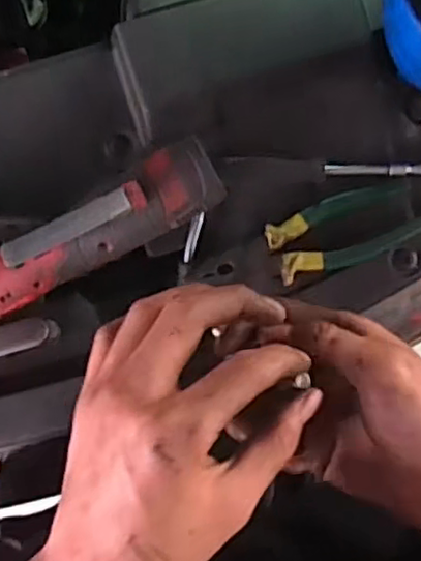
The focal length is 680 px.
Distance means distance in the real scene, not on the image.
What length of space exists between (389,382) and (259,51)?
1.026 feet

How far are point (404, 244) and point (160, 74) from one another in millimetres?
234

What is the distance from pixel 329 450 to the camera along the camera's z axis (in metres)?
0.327

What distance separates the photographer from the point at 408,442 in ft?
0.940

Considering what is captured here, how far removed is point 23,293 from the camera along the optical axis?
48.3 centimetres

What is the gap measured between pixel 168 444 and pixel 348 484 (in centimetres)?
12.4

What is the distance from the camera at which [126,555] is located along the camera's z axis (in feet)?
0.810

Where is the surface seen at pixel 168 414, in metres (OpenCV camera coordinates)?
(-0.015, 0.047, 0.240)

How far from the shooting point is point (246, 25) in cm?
50.5

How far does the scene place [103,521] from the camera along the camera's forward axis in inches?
9.89

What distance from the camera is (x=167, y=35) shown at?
1.650ft

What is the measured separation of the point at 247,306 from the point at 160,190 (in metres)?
0.197

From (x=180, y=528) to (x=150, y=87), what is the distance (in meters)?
0.351

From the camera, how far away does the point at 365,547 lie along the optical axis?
1.129 feet

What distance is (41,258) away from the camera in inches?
18.54

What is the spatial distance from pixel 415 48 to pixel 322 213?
0.138m

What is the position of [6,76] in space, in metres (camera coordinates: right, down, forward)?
(-0.161, -0.161, 0.535)

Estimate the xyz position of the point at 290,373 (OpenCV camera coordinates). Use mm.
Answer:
(32, 37, 274)
